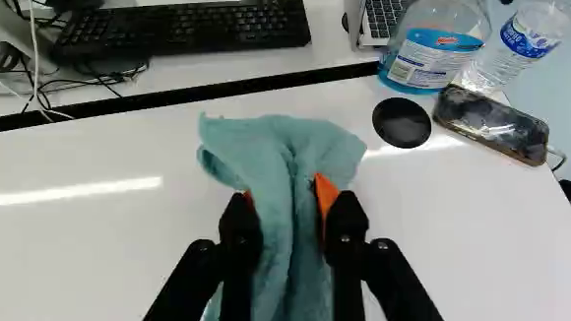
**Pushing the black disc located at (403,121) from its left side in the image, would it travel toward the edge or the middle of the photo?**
the edge

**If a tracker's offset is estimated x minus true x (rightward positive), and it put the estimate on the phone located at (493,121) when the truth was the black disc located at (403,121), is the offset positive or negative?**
positive

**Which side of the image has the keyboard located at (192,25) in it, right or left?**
left

